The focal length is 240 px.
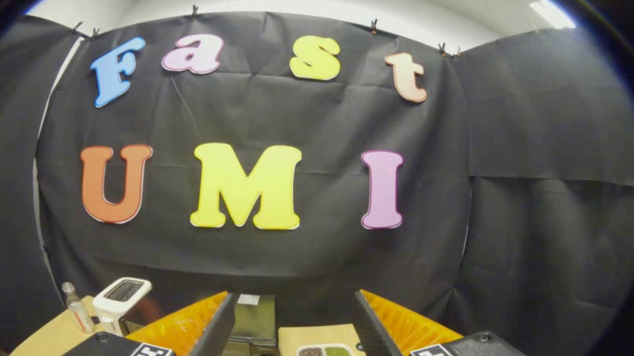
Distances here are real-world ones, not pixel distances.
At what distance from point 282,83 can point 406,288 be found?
0.992 m

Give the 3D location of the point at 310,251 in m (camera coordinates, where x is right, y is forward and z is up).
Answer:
(-0.018, 0.748, -0.267)

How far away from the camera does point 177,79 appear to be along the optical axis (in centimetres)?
72.7

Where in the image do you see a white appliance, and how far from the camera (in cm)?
[120,297], 40.8 cm

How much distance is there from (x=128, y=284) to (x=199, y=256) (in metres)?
0.265

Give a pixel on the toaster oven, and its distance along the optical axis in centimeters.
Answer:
(252, 348), 32.0 centimeters

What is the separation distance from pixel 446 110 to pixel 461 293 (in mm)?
928

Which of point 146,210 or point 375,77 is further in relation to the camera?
point 375,77

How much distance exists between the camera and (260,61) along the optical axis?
0.804 metres

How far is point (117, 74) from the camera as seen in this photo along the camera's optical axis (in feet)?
2.164

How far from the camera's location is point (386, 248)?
0.816 m

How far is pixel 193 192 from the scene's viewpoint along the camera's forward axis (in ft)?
2.298

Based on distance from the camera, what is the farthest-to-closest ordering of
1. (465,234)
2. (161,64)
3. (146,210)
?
(465,234)
(161,64)
(146,210)

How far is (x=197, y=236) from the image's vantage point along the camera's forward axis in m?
0.678

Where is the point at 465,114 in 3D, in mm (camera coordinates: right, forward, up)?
(706, 979, 370)

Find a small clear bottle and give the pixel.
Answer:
(75, 307)

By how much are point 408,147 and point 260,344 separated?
2.791 feet

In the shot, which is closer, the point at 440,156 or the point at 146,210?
the point at 146,210

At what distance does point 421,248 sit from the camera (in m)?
0.851

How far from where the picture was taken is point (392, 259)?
2.687 ft
